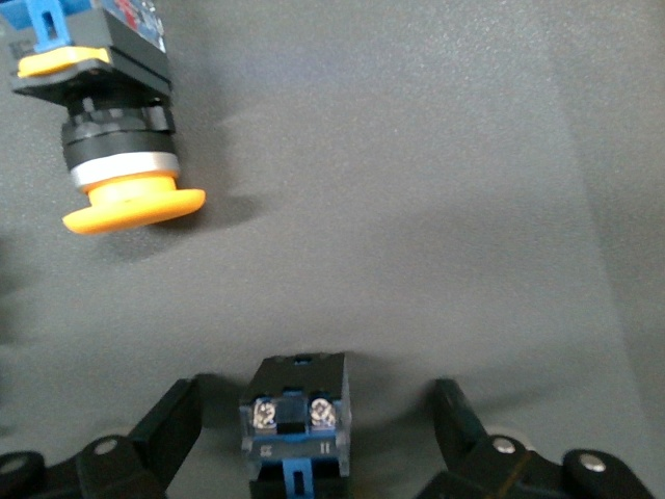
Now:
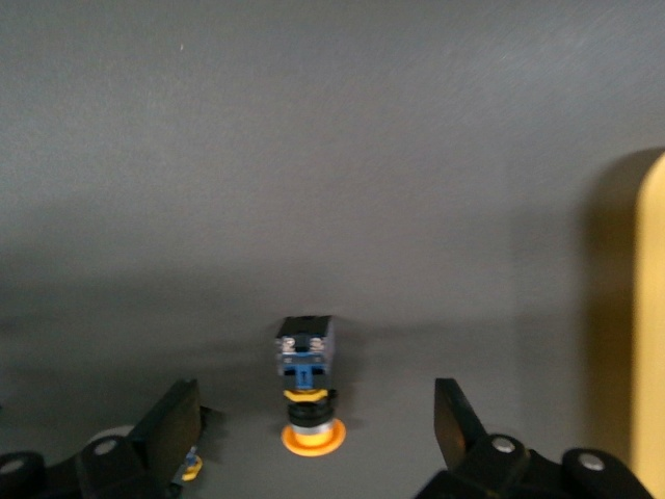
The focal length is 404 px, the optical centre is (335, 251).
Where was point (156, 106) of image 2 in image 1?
out of view
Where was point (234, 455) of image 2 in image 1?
[42, 323]
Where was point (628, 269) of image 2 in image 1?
out of view
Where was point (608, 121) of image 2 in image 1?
out of view
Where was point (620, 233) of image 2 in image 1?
out of view
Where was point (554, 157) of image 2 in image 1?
out of view
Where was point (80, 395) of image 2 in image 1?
out of view
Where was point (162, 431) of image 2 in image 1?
on the gripper
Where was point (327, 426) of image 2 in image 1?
[153, 161]
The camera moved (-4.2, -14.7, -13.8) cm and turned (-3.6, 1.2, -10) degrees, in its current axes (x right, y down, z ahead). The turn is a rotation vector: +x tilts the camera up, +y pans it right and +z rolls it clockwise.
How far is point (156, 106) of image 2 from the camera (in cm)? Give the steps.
Match in image 1: out of view, so can't triangulate
Depth ≈ 23.9 cm
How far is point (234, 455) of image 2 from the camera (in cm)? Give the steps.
Match in image 1: (42, 323)
Lens distortion: small
With the camera's turn undone = (42, 323) rotated by (3.6, -1.2, 10) degrees = (25, 245)
Parallax in y = 245 − 455 = -210 px
Pixels from centre = 245 − 251 = -6 px
Depth = (focal length × move down − pixels from centre × move ahead) ÷ parallax = (404 × (-14.7) − (-6) × (-13.8)) ÷ (-210) = (-5938.8 − 82.8) ÷ (-210) = -6021.6 ÷ (-210) = 28.7 cm
